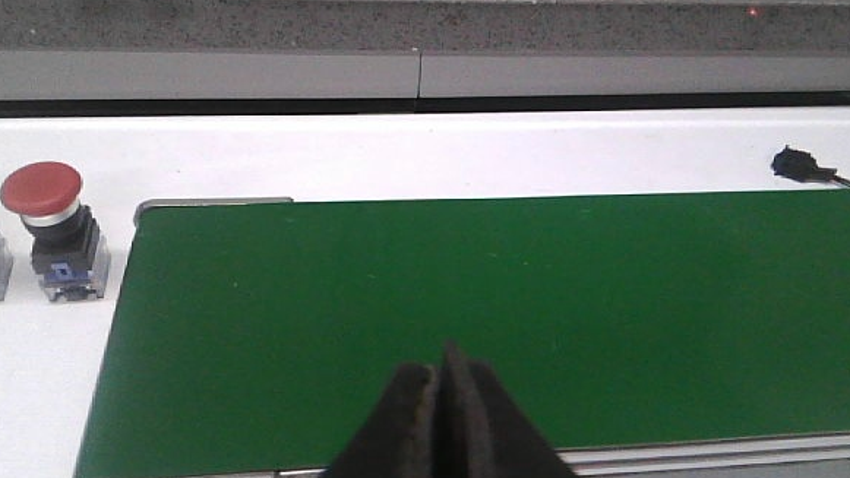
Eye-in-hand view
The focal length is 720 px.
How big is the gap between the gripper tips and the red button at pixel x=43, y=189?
around 32.6 cm
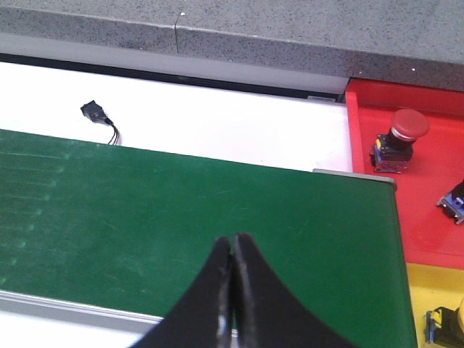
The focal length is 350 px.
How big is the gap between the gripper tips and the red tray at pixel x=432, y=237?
around 32.3 cm
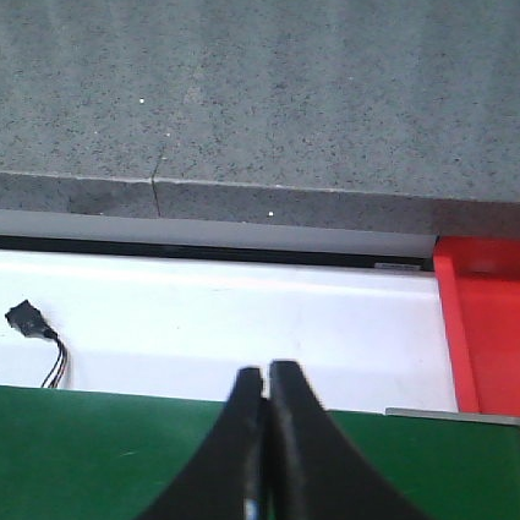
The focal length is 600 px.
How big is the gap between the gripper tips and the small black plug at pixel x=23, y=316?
around 40.6 cm
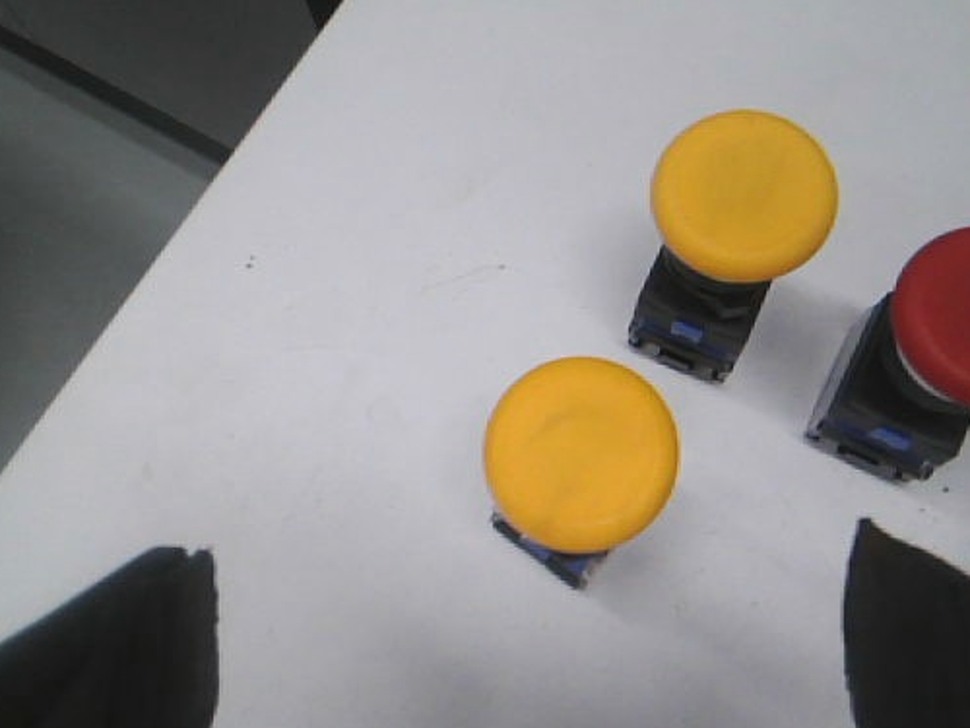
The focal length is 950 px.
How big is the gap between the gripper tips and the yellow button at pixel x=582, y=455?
around 7.1 cm
